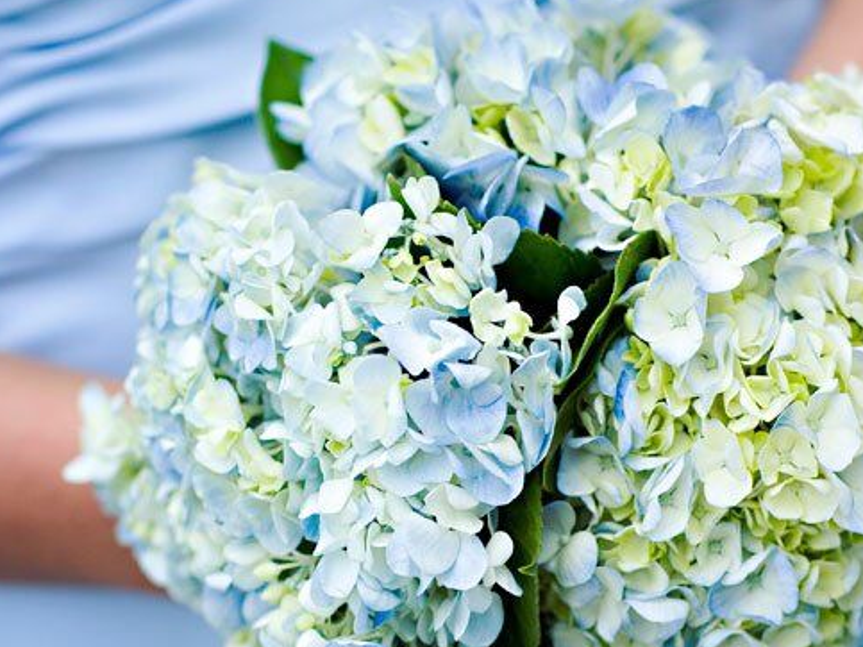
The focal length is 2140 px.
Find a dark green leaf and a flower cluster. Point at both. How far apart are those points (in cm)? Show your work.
Dark green leaf: at (595, 338), depth ≈ 54.9 cm
Flower cluster: at (788, 399), depth ≈ 53.6 cm
Gap in the image plane ≈ 5.0 cm
Depth gap = 54.9 - 53.6 = 1.3 cm
Distance = √(gap in the image plane² + depth gap²) = √(5.0² + 1.3²) = 5.2 cm
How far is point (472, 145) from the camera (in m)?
0.561
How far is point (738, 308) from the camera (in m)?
0.542
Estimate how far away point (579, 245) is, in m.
0.561
